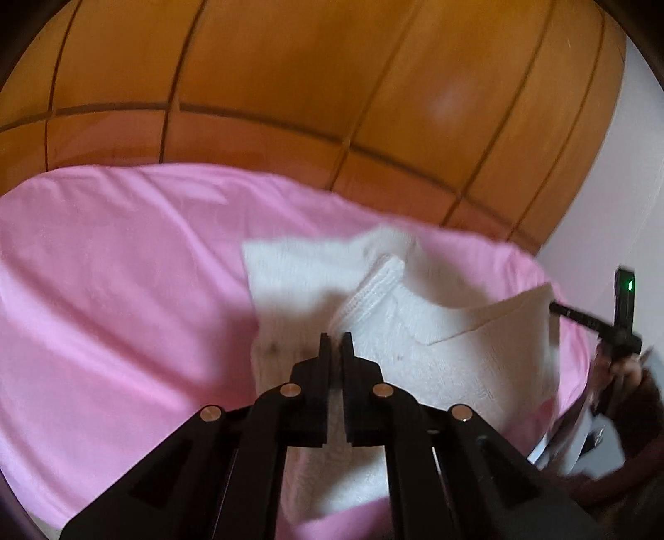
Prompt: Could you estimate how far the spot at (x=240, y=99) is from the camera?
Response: 39.1 cm

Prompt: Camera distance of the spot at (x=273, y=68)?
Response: 36.2 cm

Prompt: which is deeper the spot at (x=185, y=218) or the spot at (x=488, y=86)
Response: the spot at (x=488, y=86)

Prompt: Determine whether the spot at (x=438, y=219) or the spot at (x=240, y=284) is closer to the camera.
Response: the spot at (x=240, y=284)

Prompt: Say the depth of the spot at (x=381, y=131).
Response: 50.5 cm

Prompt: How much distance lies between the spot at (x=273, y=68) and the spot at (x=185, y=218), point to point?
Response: 33.6 cm

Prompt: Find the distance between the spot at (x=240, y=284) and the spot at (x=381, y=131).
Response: 45.8 cm

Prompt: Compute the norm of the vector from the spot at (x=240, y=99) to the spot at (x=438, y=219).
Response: 63.3 cm

